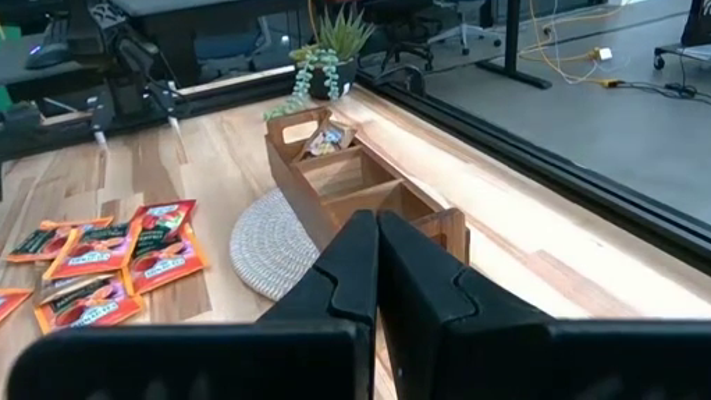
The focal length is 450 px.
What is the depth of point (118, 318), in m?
0.325
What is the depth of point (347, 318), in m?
0.058
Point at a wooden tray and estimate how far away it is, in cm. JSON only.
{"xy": [340, 183], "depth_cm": 41.8}
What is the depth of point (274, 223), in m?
0.413
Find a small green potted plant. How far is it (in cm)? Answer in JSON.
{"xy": [324, 60], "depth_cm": 69.3}
